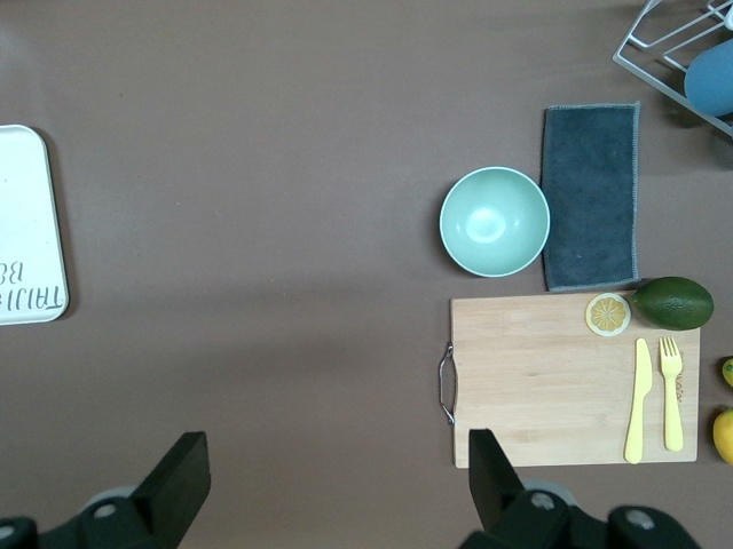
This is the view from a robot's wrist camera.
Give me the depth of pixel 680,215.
Approx. 57.9 cm

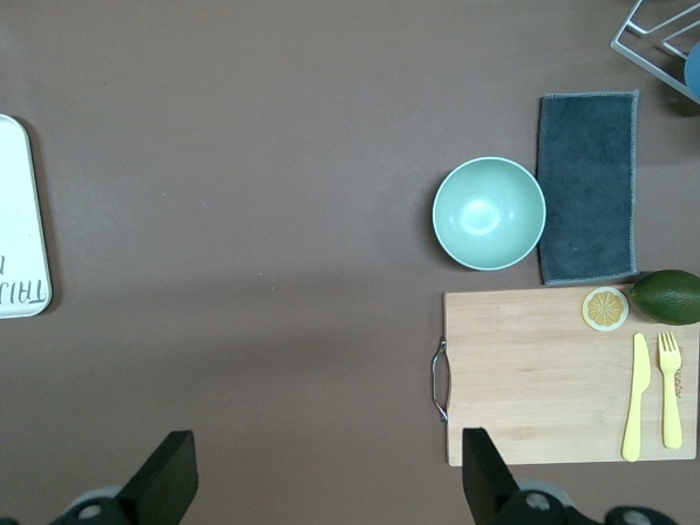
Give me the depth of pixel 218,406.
Approx. 62.0 cm

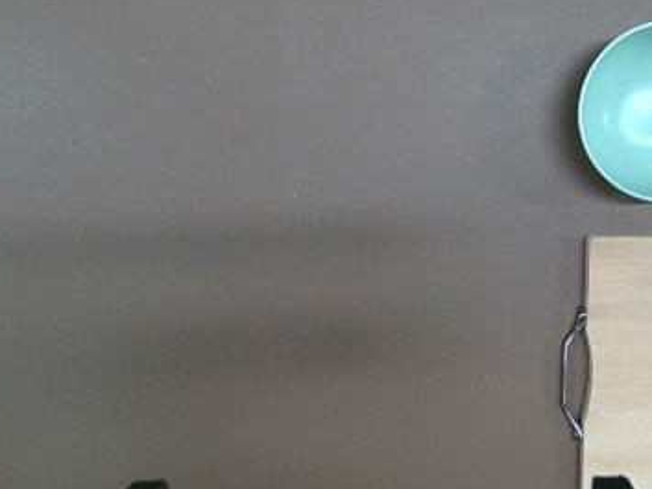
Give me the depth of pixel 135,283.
Approx. 63.3 cm

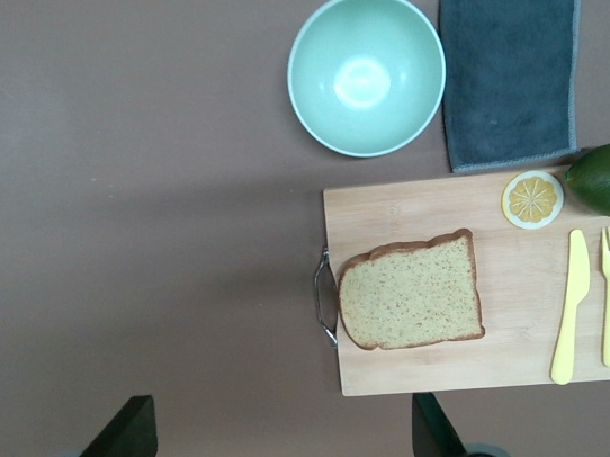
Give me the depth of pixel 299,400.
Approx. 50.5 cm

